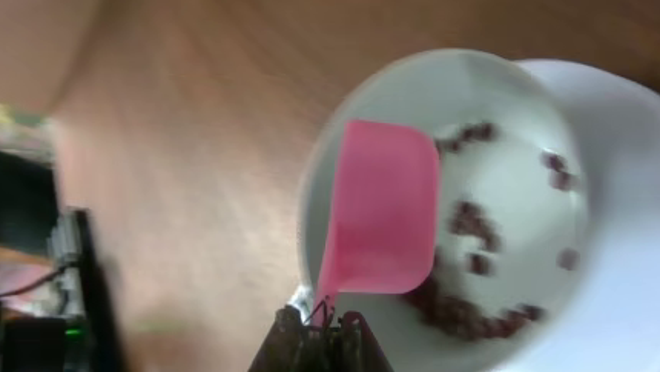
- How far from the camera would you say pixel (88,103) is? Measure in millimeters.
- Looks like 750 mm.
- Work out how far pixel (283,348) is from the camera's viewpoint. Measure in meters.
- The camera is 0.079 m from pixel (283,348).
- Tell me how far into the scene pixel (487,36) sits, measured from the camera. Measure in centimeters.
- Approximately 27.5 cm.
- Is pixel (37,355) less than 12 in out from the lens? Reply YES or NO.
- NO
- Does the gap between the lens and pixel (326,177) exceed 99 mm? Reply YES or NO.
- YES
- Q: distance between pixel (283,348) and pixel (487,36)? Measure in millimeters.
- My estimate is 244 mm.
